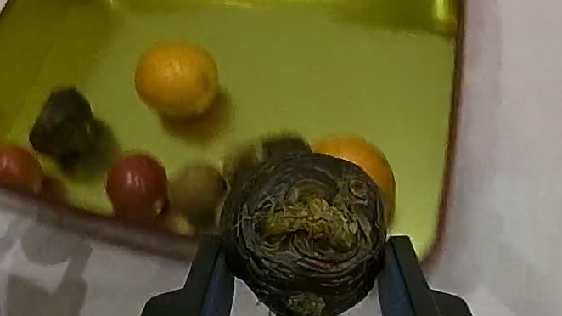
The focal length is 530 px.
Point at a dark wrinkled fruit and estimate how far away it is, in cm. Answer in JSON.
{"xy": [305, 234], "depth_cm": 10.8}
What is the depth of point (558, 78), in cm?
23.7
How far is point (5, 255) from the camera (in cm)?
23.2
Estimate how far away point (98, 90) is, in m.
0.274
